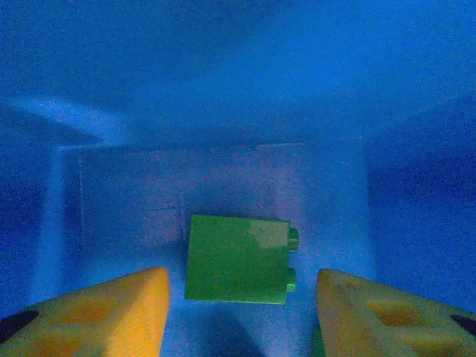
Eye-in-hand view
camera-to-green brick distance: 10.9 cm.
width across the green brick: 3.8 cm.
